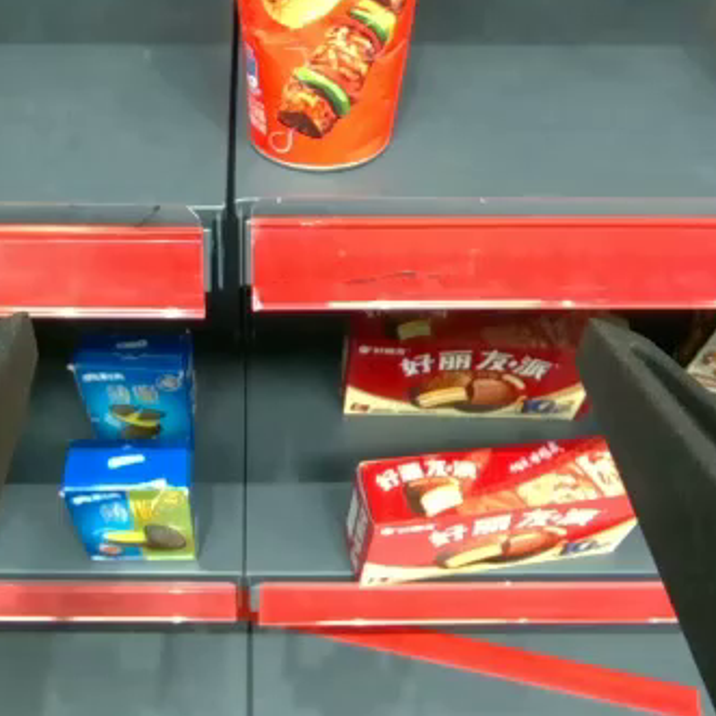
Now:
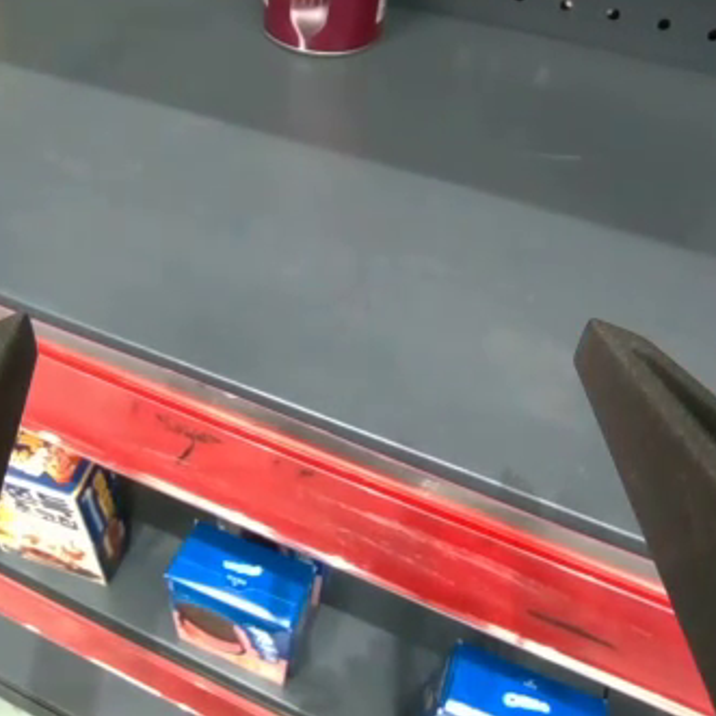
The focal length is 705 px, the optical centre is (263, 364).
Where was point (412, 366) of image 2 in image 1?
out of view
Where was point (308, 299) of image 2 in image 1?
out of view
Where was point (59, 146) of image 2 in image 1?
out of view
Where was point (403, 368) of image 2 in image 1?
out of view
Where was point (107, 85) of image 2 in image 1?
out of view
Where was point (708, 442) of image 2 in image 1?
on the gripper
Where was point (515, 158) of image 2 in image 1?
out of view
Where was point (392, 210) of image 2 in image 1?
out of view
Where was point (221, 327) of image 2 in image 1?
out of view
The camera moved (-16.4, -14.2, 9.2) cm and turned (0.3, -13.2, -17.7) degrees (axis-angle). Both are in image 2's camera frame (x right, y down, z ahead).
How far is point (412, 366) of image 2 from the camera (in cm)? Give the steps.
Same point in image 1: out of view, so can't triangulate
Depth ≈ 25.6 cm
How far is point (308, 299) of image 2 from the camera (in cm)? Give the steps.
Same point in image 1: out of view, so can't triangulate
Depth ≈ 27.5 cm
